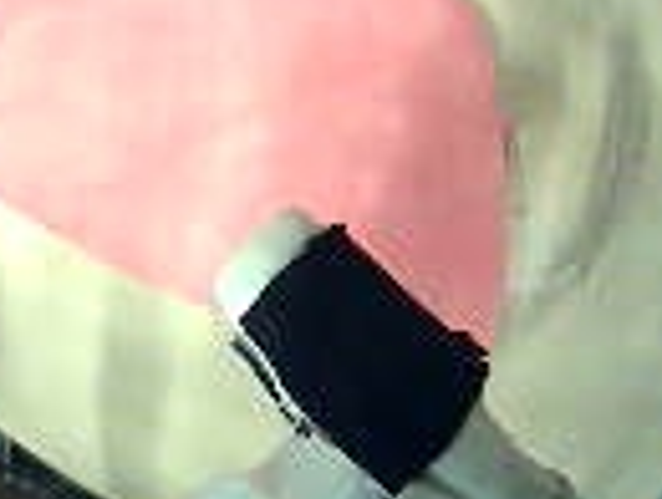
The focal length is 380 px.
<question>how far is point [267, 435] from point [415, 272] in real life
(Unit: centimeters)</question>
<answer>about 16.1 cm</answer>
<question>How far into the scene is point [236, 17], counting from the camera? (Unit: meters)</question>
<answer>about 0.173 m</answer>
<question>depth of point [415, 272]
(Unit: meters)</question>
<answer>about 0.198 m</answer>
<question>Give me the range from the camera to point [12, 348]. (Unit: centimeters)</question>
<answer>about 28.7 cm</answer>
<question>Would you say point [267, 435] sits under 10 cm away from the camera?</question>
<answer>no</answer>
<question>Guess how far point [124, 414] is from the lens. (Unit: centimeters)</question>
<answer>about 28.8 cm</answer>
